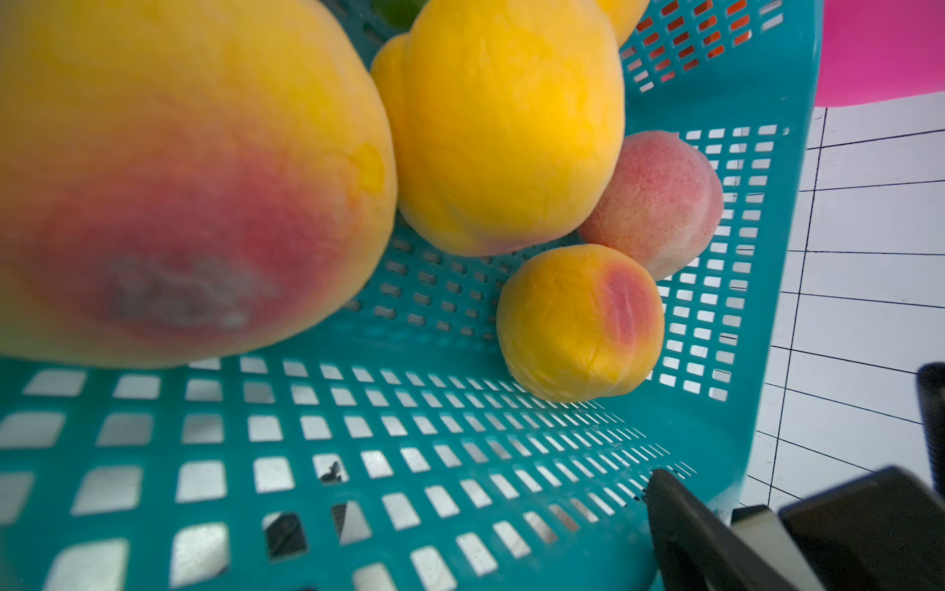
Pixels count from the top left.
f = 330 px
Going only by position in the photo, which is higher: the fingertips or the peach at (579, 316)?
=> the peach at (579, 316)
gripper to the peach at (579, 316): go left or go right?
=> right
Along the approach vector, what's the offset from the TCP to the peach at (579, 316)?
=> 3.5 centimetres
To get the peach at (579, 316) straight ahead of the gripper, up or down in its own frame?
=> up
